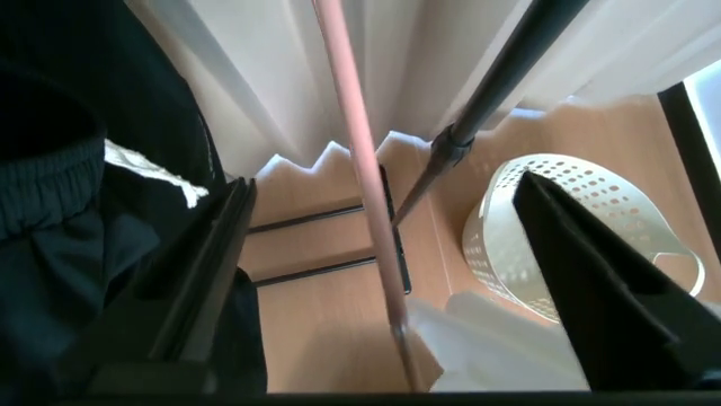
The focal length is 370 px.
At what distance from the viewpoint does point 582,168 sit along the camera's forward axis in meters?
0.906

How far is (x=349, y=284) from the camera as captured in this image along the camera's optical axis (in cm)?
113.8

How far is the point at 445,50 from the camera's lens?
0.735m

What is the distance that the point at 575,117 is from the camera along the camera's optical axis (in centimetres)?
124.0

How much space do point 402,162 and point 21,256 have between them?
107.1 cm

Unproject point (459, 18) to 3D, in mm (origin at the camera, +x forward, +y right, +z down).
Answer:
(643, 181, -319)

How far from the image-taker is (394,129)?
46.98 inches

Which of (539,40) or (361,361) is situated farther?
(361,361)

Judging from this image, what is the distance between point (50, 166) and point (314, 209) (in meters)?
0.994

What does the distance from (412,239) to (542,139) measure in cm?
55.1

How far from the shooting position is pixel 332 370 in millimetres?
1089

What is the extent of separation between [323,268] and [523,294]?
60.0cm

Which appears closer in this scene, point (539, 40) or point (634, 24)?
point (539, 40)

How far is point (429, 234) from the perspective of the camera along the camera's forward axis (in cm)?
116.4

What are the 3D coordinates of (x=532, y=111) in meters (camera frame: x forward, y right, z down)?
(1.243, 0.596, -0.307)

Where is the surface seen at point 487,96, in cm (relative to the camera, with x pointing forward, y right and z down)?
(26.8, 9.5, -7.7)

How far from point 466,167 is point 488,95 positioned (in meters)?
0.976

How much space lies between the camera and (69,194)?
0.201 metres

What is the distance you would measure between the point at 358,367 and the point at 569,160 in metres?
0.801

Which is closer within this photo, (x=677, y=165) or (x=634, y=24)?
(x=634, y=24)

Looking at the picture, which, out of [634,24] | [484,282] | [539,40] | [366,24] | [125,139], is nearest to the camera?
[539,40]

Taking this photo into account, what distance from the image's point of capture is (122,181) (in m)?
0.272

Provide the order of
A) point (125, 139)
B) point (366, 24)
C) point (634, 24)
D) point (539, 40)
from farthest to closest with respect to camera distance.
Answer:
point (634, 24) → point (366, 24) → point (125, 139) → point (539, 40)
